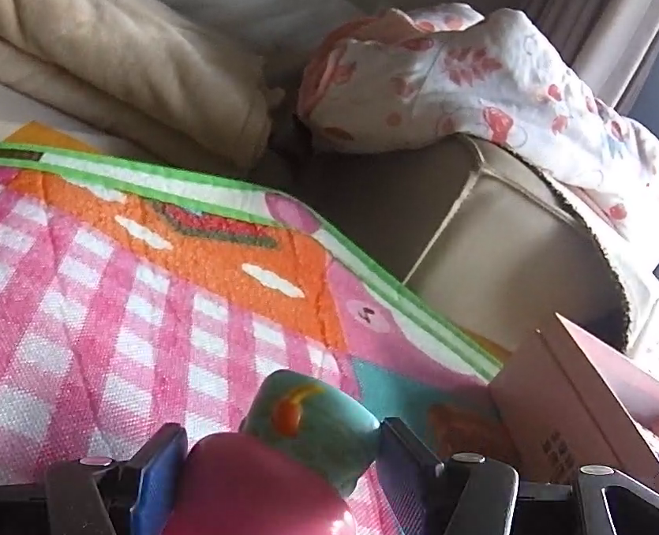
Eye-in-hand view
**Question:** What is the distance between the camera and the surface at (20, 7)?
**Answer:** 485 mm, roughly.

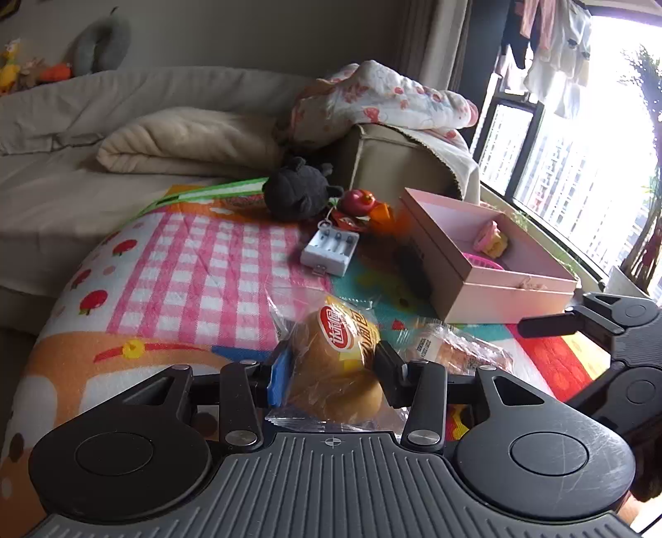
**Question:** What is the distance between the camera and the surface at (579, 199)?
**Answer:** 1794 mm, roughly.

